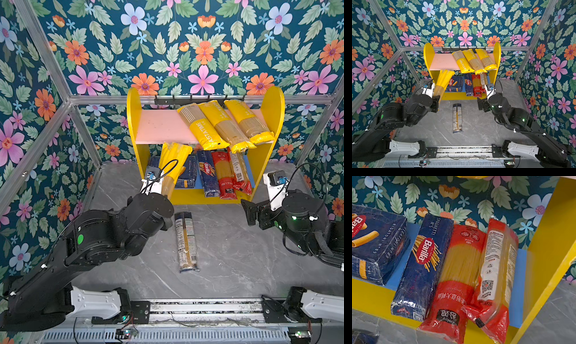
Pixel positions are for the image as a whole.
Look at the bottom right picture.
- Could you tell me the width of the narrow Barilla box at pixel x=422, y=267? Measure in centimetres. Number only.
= 6.9
